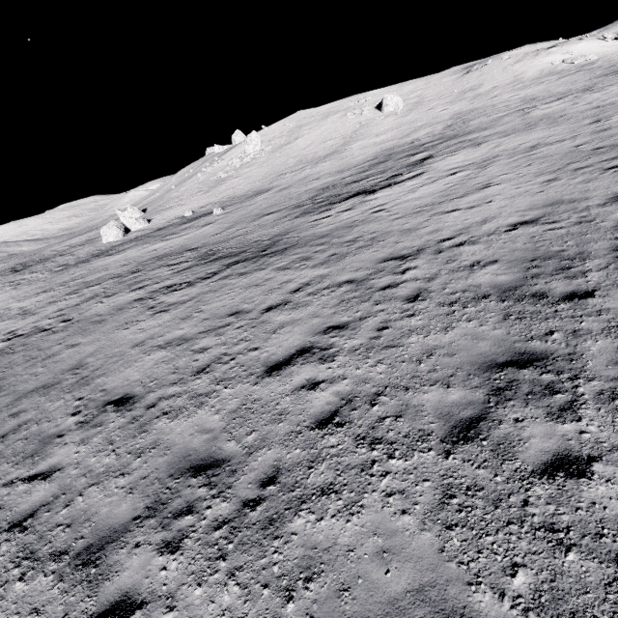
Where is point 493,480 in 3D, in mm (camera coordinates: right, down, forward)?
(2312, 2143, 3863)

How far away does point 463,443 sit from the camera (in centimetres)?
438

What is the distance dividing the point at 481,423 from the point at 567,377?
1.61 meters

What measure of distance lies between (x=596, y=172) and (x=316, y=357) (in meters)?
13.3

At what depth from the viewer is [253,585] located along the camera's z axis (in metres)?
3.67

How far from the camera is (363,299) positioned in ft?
28.7

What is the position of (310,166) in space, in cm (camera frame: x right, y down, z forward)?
(18, -1789, 3881)

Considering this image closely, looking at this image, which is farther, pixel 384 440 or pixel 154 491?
pixel 154 491

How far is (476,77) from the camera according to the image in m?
46.0

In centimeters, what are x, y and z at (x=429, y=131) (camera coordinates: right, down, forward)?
(1303, -1921, 3350)

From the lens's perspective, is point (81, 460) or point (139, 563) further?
point (81, 460)

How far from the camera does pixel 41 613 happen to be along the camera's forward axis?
4117 mm

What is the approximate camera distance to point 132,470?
584 centimetres

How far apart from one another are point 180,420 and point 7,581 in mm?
3174

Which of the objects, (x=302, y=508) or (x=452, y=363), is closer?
(x=302, y=508)

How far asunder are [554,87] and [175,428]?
4593 cm

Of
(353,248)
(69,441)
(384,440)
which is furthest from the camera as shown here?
(353,248)

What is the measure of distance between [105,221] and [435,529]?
3563 inches

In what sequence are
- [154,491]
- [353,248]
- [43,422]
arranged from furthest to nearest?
[353,248] → [43,422] → [154,491]

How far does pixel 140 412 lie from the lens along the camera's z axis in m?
7.34

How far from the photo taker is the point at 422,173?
19922mm

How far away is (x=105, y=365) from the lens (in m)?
10.1

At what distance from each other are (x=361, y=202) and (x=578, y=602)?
1798 cm
